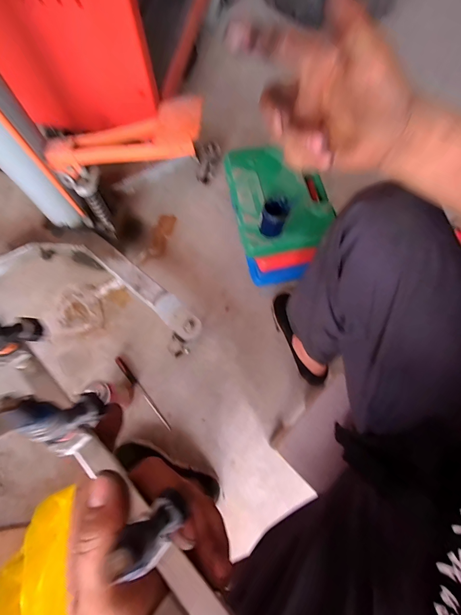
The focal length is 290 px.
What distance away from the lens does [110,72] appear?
0.63 meters

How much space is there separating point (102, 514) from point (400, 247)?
35.6cm

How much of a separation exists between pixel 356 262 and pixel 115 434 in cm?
31.8

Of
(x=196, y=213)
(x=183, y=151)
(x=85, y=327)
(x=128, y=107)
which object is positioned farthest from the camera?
(x=196, y=213)

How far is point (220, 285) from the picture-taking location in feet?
2.80

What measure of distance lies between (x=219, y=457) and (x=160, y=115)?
73.5cm

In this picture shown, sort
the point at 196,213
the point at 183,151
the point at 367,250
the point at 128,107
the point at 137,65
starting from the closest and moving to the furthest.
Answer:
the point at 367,250 < the point at 183,151 < the point at 137,65 < the point at 128,107 < the point at 196,213

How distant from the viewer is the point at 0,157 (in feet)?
1.93

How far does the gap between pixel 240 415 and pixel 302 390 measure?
0.560ft

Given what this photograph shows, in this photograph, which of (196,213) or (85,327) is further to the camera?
(196,213)

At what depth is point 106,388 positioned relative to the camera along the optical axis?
0.60 meters

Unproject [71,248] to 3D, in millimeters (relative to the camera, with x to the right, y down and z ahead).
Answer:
(-398, -149, 724)

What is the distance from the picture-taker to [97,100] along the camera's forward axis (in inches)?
27.05

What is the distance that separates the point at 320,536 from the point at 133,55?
0.87m

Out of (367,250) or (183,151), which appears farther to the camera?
(183,151)

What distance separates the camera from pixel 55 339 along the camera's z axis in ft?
2.52

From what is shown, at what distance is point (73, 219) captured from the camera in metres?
0.72

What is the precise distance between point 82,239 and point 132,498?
27.17 inches

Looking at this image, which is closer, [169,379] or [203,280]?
[169,379]

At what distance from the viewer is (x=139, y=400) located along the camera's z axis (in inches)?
28.48

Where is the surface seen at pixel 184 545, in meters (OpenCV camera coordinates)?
(-0.026, 0.137, 0.167)

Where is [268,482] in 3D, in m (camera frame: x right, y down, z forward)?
(0.090, 0.413, 0.682)

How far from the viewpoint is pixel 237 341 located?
0.79 m
